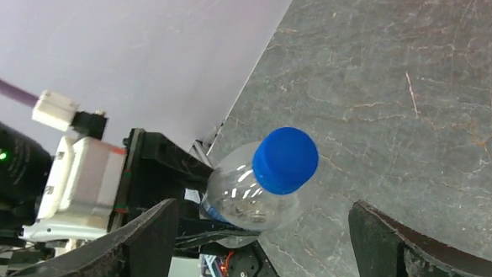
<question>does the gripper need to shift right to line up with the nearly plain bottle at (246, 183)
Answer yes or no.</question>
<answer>no</answer>
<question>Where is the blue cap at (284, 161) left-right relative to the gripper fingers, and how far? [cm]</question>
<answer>right 1</answer>
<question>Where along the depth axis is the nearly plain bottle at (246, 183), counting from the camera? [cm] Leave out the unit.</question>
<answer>21</answer>
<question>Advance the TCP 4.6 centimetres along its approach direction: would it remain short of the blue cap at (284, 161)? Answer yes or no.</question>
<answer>no</answer>
